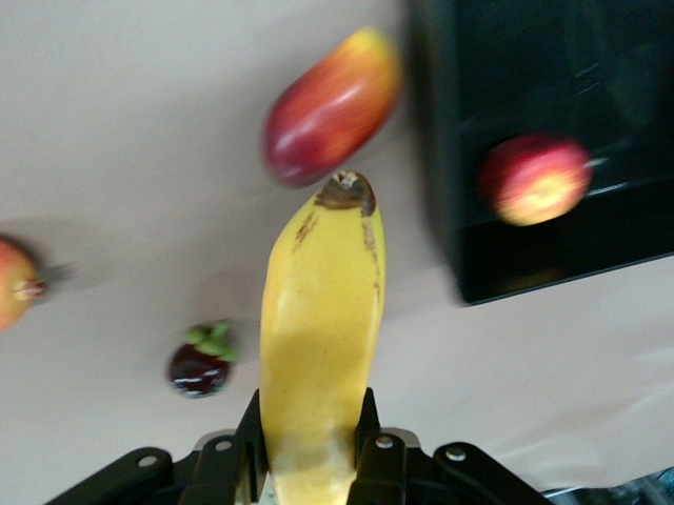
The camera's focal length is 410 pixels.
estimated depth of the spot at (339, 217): 10.9 centimetres.
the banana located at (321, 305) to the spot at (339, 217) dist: 2.5 centimetres.
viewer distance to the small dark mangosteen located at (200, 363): 38.3 centimetres.
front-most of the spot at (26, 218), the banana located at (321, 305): The banana located at (321, 305).
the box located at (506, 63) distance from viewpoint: 32.3 centimetres.
